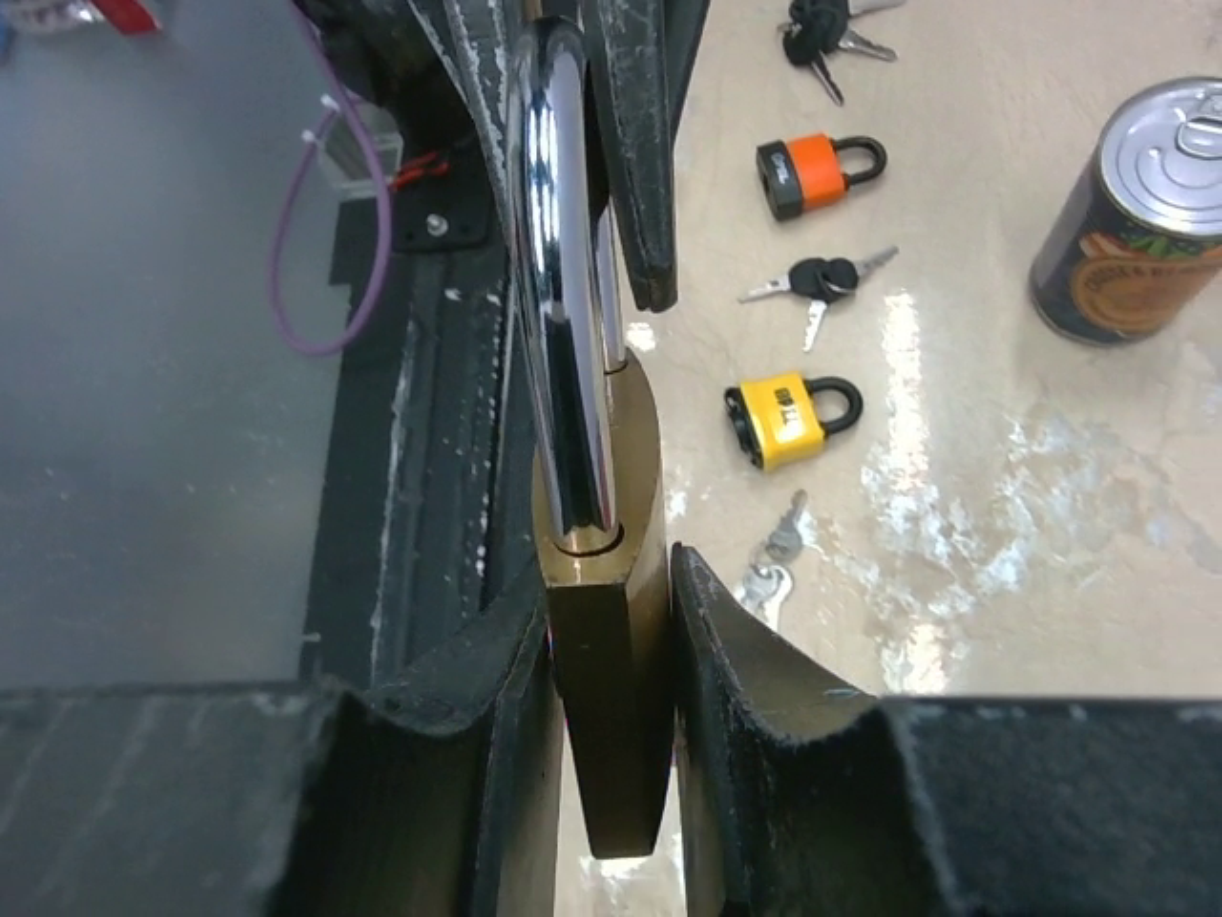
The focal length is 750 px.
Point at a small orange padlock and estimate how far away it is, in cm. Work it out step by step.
Position in the image: (804, 176)
Edge pixels: (764, 186), (882, 146)
Size in pixels = sqrt((882 - 764)**2 + (186 - 146)**2) = 125 px
Physical size ~ 7.6 cm
Depth = focal length * physical size / size in pixels = 750 * 7.6 / 125 = 45.6 cm
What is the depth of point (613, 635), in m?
0.093
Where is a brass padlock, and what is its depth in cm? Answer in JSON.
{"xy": [600, 535], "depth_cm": 8.8}
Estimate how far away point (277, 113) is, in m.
0.565
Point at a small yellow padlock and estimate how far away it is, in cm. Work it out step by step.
Position in the image: (778, 428)
Edge pixels: (735, 434), (857, 389)
Size in pixels = sqrt((857 - 735)**2 + (434 - 389)**2) = 130 px
Physical size ~ 7.1 cm
Depth = focal length * physical size / size in pixels = 750 * 7.1 / 130 = 41.0 cm
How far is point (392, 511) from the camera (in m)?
0.453
